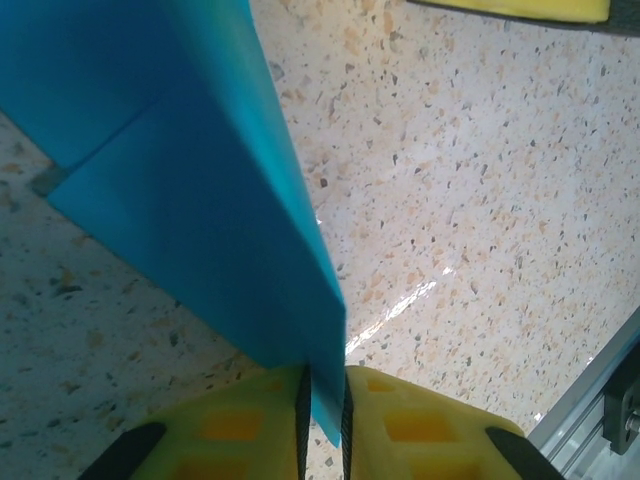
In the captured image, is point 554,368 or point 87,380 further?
point 554,368

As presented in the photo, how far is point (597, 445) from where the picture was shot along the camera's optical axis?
0.259 meters

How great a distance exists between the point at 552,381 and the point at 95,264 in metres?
0.208

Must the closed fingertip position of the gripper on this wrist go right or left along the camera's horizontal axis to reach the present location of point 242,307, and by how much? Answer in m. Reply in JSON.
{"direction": "left", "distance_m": 0.018}

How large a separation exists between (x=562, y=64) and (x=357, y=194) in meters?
0.092

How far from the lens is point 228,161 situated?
7.2cm

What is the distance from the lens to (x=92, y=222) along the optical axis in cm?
6.5

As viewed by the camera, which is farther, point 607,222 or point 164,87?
point 607,222

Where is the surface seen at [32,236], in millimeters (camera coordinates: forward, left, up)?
(62, 46, 0)

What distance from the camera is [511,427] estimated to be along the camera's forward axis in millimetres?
62

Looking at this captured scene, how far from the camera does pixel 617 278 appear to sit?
8.02 inches

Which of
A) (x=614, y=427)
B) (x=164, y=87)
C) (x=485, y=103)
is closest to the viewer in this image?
(x=164, y=87)

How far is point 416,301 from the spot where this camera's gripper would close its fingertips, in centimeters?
4.1

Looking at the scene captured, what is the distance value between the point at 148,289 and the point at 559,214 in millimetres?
151

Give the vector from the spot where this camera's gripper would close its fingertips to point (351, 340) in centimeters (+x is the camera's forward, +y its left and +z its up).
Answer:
(1.5, -0.7, 0.6)

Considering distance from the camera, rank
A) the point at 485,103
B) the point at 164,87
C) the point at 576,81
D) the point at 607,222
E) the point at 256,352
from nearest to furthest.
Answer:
the point at 164,87 < the point at 256,352 < the point at 485,103 < the point at 576,81 < the point at 607,222

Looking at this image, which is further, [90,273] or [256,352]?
[256,352]

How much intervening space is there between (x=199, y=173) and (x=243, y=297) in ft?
0.091

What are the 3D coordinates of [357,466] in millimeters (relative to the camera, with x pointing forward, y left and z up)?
(67, -7, -40)

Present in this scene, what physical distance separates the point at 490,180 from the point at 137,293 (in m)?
0.106

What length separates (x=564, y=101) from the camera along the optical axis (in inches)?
5.31

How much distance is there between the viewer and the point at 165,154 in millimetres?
67

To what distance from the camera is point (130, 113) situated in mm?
63

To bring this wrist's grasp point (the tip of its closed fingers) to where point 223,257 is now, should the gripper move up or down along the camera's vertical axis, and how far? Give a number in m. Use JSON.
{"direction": "up", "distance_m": 0.031}

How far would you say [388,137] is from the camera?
0.316 feet

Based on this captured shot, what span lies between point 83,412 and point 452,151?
0.107 metres

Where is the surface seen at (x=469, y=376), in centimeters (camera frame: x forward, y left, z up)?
(14.6, -5.7, -5.2)
